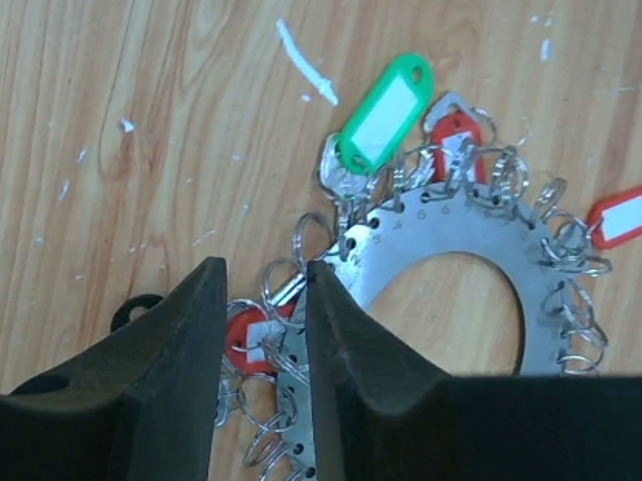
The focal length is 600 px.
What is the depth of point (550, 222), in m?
0.25
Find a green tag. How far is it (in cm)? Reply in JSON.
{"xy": [385, 113], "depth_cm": 21.0}
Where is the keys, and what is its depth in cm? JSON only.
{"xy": [344, 184], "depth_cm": 20.9}
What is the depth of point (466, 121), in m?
0.23
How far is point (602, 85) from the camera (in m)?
0.26
